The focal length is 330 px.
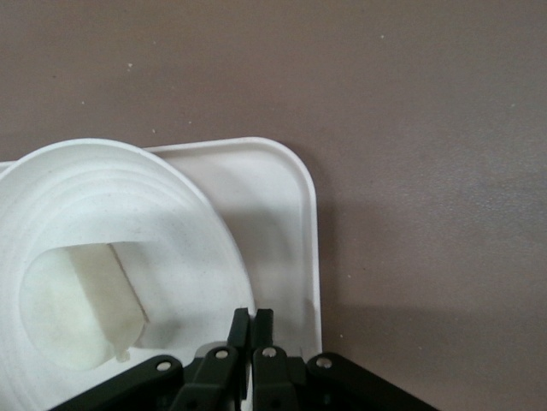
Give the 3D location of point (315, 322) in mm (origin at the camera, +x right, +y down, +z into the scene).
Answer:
(20, 58, 166)

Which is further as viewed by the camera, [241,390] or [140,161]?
[140,161]

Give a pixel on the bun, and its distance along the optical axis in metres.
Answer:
(81, 305), 0.156 metres

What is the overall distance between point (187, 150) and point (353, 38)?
0.108m

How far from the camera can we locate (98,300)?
162 mm

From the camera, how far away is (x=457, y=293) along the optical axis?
0.527 ft

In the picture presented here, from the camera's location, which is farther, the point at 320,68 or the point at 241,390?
the point at 320,68

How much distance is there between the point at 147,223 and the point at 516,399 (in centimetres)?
20.5

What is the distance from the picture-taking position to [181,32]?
0.652ft

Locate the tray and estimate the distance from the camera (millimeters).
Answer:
[282,184], 174 millimeters

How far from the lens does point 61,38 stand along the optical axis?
21.9 centimetres

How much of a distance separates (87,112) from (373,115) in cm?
17.7

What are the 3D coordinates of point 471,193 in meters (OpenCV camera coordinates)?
(0.096, -0.006, 0.161)

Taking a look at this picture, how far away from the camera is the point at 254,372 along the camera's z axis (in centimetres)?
10.7

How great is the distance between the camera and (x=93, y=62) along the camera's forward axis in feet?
0.697

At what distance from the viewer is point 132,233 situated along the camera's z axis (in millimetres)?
191

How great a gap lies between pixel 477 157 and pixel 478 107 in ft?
0.082

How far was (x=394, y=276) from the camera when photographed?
167 mm

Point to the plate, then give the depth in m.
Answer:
(129, 184), 0.186 m
